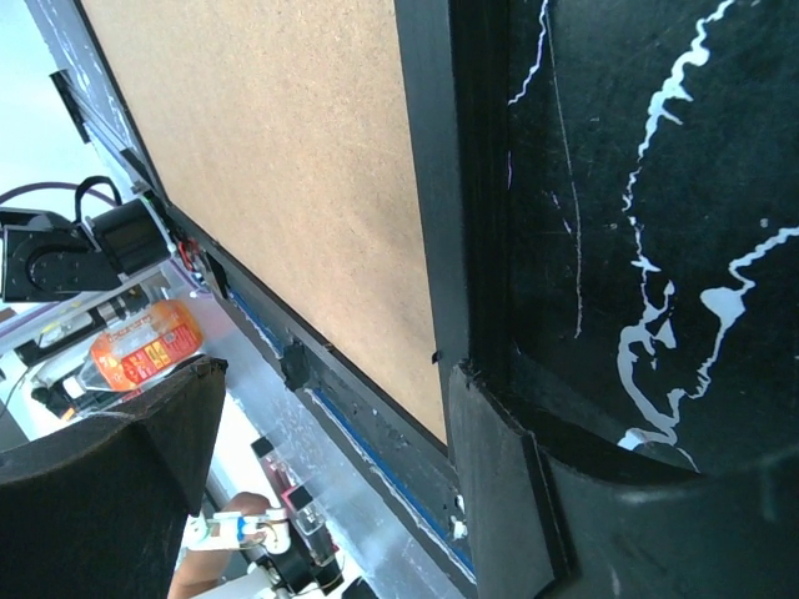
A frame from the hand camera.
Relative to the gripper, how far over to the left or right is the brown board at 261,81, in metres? About 0.024 m left, I think.
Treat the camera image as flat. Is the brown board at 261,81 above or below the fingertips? The brown board at 261,81 appears above the fingertips in the camera image.
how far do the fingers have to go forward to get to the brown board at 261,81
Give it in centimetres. Looks like 9.1 cm.
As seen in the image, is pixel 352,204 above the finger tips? Yes.
